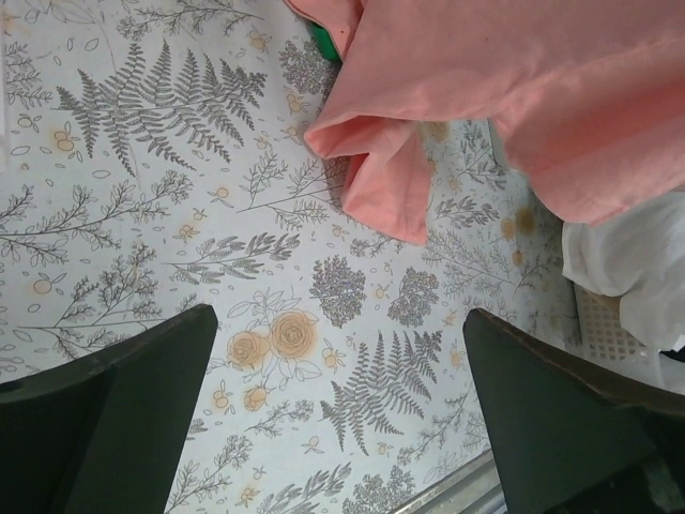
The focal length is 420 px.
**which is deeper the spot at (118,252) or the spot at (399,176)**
the spot at (399,176)

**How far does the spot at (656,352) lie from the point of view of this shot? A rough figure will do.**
53 centimetres

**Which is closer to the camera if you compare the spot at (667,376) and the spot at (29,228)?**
the spot at (29,228)

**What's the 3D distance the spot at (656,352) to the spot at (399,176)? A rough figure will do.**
42 centimetres

